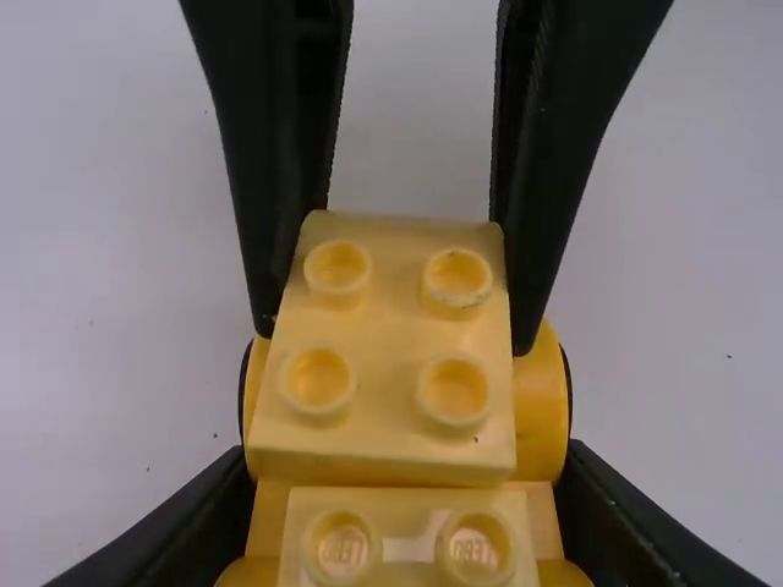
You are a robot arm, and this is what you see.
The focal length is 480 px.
Need the left-right offset of the yellow car near (538,410) wrt the fingertips. I need it in cm. Just the number. Use signs: + is left.
=> -2.2
